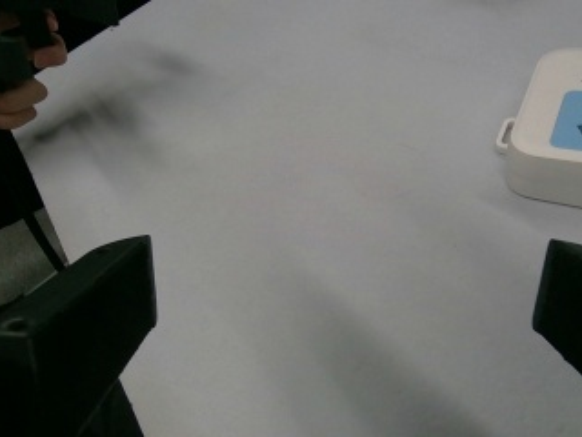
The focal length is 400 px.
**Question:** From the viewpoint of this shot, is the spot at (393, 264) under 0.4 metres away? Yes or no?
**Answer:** yes

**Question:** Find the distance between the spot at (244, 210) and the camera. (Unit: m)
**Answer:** Approximately 0.231 metres.

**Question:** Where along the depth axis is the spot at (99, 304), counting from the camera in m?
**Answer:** Maybe 0.071 metres.

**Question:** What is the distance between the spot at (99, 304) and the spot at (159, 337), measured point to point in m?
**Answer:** I get 0.140 metres.

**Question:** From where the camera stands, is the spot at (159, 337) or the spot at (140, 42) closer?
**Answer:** The spot at (159, 337).

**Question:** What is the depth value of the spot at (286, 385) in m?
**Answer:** That's 0.163 metres.

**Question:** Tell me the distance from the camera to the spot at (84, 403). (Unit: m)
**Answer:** 0.067 metres, roughly.

